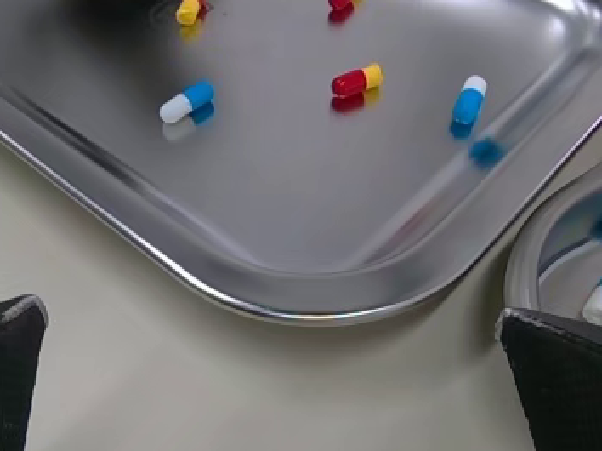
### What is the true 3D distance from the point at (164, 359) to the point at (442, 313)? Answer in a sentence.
Measured in 3D, the distance from the point at (164, 359) to the point at (442, 313) is 7.3 cm.

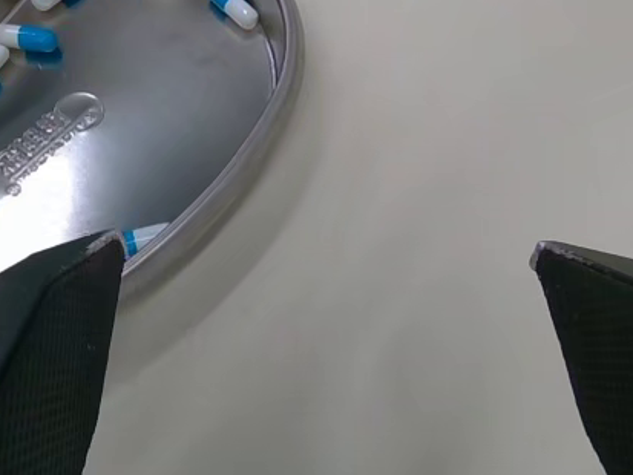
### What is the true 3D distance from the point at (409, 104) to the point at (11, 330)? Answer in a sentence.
Measured in 3D, the distance from the point at (409, 104) to the point at (11, 330) is 16.0 cm.

